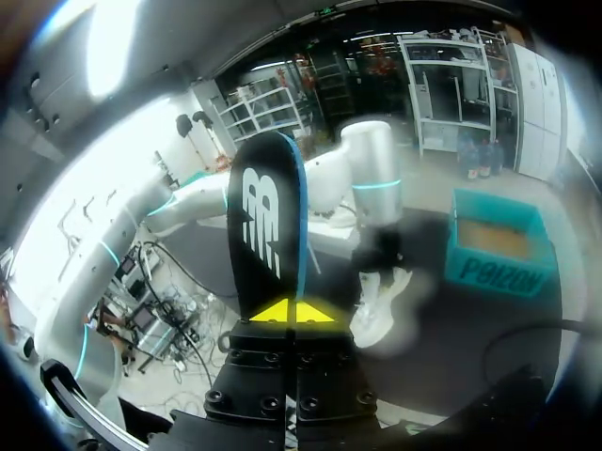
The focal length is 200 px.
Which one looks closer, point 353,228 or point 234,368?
point 234,368

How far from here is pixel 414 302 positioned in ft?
1.558

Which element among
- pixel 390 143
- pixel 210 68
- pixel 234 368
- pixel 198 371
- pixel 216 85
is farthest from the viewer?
pixel 216 85

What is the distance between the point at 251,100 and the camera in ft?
10.971

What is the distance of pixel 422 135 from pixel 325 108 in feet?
6.357

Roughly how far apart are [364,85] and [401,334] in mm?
4310

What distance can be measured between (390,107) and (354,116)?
0.985 meters

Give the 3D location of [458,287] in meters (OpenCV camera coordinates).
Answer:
(0.500, 0.187, 0.431)

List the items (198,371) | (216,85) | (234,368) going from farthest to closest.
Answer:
(216,85)
(198,371)
(234,368)

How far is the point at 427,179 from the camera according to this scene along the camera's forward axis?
197.0cm

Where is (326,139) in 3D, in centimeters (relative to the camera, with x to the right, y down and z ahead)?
(60.4, -163.9, 345.3)

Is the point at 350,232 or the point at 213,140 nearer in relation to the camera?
the point at 350,232

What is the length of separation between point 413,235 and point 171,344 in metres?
2.130

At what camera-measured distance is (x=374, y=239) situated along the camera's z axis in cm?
38.0

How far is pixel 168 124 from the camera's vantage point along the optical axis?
3.337 metres

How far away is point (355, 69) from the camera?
3.040 meters

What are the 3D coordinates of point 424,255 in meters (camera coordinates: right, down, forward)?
(0.443, 0.097, 0.569)

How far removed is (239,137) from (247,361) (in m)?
5.380

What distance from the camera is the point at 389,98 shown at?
296.9 centimetres

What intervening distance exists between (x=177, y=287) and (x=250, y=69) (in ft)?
16.740

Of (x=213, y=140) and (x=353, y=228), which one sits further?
(x=213, y=140)

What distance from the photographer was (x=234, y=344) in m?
0.074

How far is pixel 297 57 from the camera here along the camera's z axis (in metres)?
2.416
